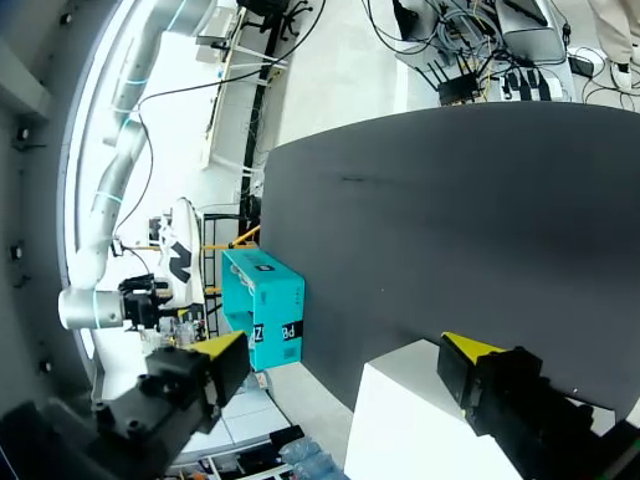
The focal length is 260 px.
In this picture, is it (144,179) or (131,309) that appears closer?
(131,309)

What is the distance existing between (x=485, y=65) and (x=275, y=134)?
2512 millimetres

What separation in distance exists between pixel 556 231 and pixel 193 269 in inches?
29.05

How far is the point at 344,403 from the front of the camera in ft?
1.965

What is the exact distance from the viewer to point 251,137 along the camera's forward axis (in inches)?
134.82

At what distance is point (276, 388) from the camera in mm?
2967

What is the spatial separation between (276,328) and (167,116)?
325.8cm

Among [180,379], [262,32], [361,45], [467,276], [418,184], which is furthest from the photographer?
[262,32]

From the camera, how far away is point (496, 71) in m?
0.734

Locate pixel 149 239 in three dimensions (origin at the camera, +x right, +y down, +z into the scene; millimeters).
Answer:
(-1995, -12, 2588)

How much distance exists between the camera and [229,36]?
256.0 centimetres

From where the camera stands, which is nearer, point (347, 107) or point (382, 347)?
point (382, 347)

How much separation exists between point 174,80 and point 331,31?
2.181 metres

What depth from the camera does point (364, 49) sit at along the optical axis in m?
1.619

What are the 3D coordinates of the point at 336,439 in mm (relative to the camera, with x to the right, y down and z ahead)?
(105, 1877, 1934)

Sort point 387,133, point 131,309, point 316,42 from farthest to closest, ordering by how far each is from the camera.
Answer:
point 316,42 > point 131,309 > point 387,133

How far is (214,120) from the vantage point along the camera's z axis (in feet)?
8.128

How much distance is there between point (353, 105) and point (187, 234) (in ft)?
5.286

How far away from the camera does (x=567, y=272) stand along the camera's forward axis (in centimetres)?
21.5

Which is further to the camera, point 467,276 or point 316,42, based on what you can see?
point 316,42

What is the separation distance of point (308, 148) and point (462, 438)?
29.33 inches

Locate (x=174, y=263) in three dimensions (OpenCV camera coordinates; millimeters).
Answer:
(-371, 57, 591)

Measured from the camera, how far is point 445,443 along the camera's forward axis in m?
0.211
